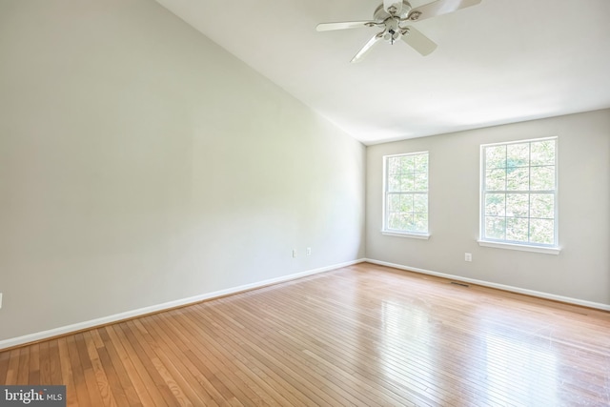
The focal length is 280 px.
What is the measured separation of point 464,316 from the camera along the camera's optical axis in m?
3.13

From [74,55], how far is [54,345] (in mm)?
2665

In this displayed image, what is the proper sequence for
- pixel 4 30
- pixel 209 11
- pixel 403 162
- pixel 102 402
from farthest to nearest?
pixel 403 162 > pixel 209 11 > pixel 4 30 > pixel 102 402

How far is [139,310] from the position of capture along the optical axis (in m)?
3.09

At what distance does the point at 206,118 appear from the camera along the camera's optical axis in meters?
3.57

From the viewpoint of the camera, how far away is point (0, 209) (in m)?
2.37

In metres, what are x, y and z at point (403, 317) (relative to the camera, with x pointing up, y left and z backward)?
(-1.25, -1.08, -3.09)

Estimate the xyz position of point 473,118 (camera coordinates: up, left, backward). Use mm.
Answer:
(1213, -2405, -4039)

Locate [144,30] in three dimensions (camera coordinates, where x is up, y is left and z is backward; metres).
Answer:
(1.91, 1.77, -3.11)

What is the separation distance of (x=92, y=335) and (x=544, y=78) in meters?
5.13

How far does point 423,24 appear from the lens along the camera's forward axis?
98.8 inches

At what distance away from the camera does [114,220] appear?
9.60 ft

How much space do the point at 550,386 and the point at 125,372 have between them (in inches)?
119

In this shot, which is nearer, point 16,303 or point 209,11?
point 16,303

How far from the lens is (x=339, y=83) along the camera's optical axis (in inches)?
149

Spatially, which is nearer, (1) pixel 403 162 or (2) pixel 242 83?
(2) pixel 242 83

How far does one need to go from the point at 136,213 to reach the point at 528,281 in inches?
199

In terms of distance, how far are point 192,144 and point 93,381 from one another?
8.09 ft

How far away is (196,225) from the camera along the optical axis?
11.5 ft

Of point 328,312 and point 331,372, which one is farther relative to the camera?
point 328,312

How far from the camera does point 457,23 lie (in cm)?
244

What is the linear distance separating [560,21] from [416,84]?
137cm

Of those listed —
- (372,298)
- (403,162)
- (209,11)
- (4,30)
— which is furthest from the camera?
(403,162)
